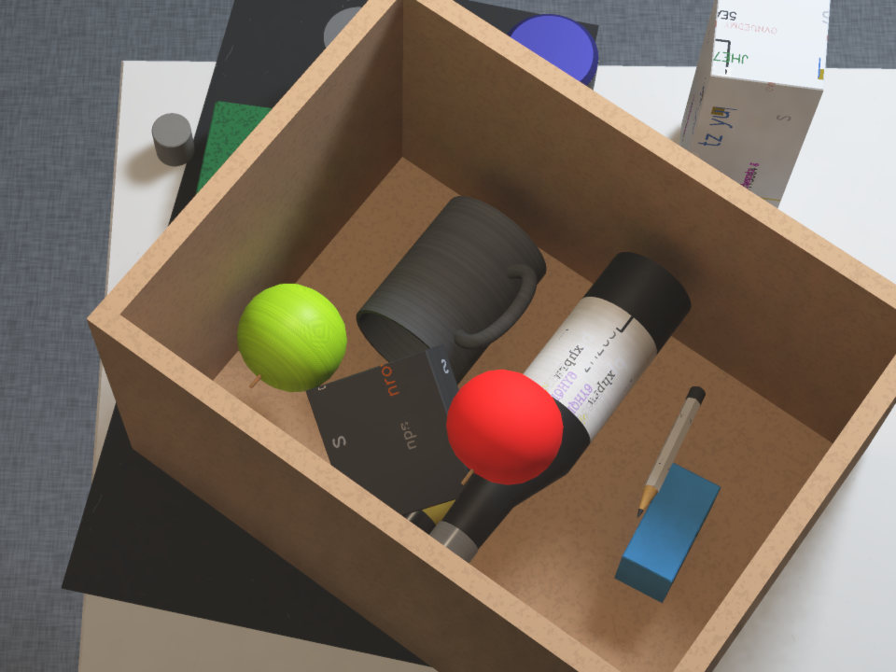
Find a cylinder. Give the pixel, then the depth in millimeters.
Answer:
(173, 139), 1421 millimeters

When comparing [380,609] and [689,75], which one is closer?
[380,609]

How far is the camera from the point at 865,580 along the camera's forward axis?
4.394 feet

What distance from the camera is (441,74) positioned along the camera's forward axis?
1307 millimetres

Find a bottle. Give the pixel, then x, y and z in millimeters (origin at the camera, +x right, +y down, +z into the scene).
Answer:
(580, 383), at (81, 29, 1242)

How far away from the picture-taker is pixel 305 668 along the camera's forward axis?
4.289 feet

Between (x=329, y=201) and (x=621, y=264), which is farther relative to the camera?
(x=329, y=201)

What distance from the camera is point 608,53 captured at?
238.6 cm

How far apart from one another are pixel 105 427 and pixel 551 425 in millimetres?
363

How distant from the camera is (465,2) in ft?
4.94

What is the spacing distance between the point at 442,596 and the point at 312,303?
0.758 ft

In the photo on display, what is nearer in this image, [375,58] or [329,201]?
[375,58]

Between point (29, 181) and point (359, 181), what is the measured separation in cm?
99.6

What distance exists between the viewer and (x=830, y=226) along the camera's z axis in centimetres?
144.1

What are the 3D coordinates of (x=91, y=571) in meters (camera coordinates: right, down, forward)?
(-0.235, 0.155, 1.329)

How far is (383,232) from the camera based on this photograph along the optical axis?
142.7 cm

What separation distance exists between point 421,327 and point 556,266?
15.1 cm

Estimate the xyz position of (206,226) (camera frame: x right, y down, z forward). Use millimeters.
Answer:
(-143, -65, 1198)

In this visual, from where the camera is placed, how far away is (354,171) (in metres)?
1.38
